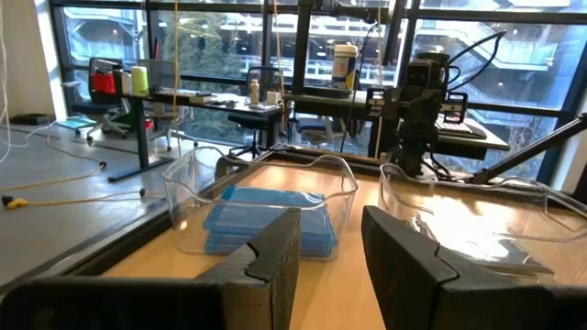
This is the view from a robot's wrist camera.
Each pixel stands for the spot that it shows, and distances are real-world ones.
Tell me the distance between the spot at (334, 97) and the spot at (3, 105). 5.0 m.
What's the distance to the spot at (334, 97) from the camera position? 1.1 m.
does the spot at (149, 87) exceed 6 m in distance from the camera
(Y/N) N.
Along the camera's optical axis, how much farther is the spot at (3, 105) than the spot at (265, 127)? 1.5 m.
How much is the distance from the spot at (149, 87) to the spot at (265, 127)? 1.0 m.
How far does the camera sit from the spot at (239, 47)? 3.7 m.
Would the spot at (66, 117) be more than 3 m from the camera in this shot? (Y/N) Y.
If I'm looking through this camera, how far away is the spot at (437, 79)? 0.6 m.
